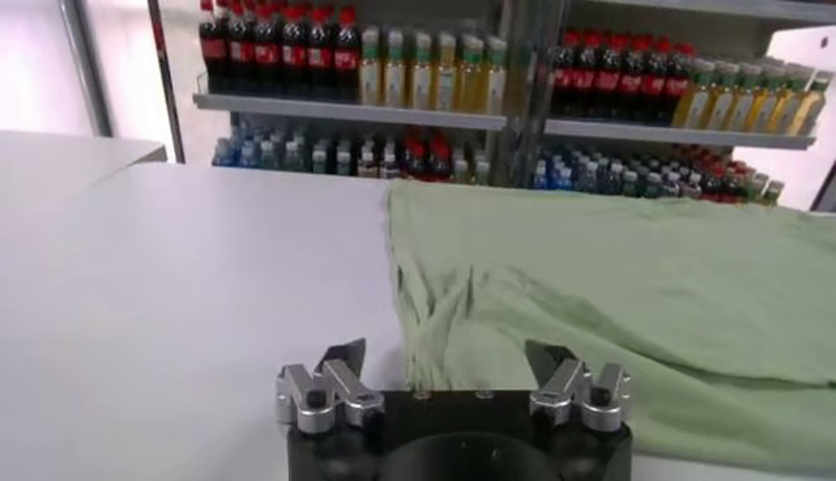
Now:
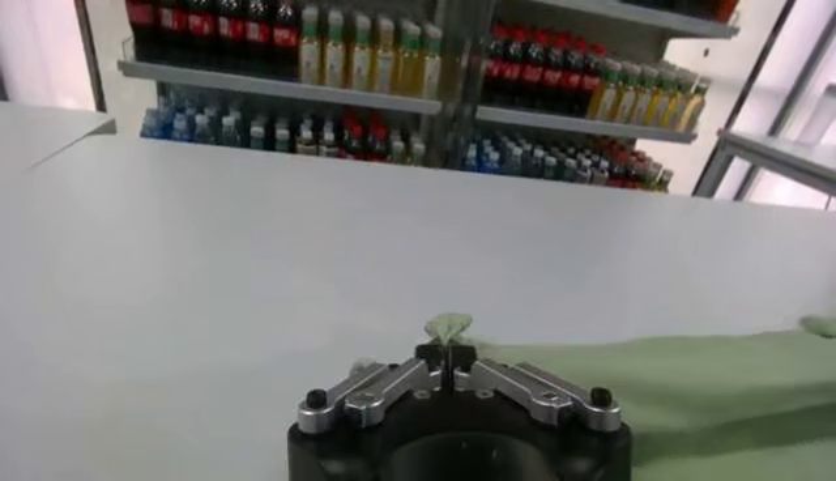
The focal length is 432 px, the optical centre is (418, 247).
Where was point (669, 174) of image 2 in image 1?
[778, 186]
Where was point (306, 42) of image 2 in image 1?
[366, 64]
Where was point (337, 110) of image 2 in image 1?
[399, 130]
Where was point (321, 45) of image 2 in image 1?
[382, 65]
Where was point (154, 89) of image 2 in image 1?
[228, 119]
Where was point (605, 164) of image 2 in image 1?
[696, 177]
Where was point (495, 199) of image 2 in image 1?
[566, 221]
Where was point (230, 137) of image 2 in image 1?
[294, 162]
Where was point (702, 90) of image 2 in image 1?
[820, 87]
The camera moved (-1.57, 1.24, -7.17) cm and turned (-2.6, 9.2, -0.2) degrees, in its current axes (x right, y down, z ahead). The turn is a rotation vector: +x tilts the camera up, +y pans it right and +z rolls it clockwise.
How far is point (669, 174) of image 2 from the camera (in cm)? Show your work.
Same point in image 1: (778, 186)
Lens distortion: small
With the camera's turn undone = (778, 186) rotated by (2.6, -9.2, 0.2) degrees = (676, 175)
Shift in x = 676 - 669 = 7 px, too small to triangulate
Estimated depth ~ 162.9 cm
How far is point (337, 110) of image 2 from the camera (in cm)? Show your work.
Same point in image 1: (399, 130)
Lens distortion: small
With the camera's turn undone = (399, 130) rotated by (2.6, -9.2, 0.2) degrees = (328, 106)
Shift in x = 328 - 337 = -9 px, too small to triangulate
Estimated depth ~ 149.8 cm
